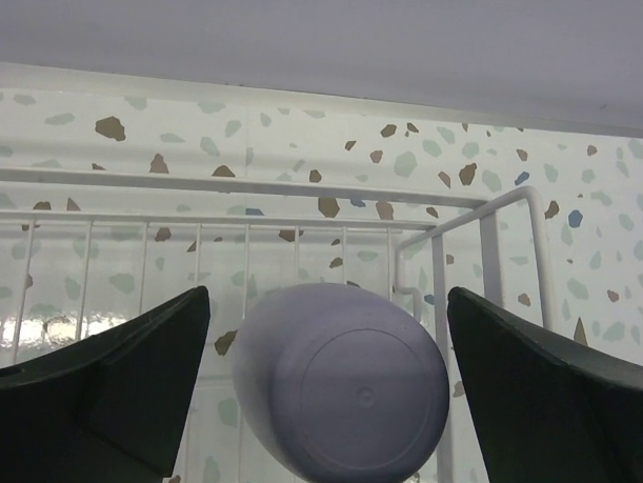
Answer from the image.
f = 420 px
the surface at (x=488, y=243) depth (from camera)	0.184 m
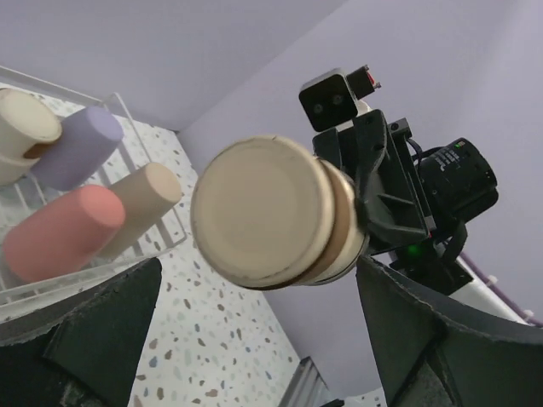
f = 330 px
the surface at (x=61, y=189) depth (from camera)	0.435 m
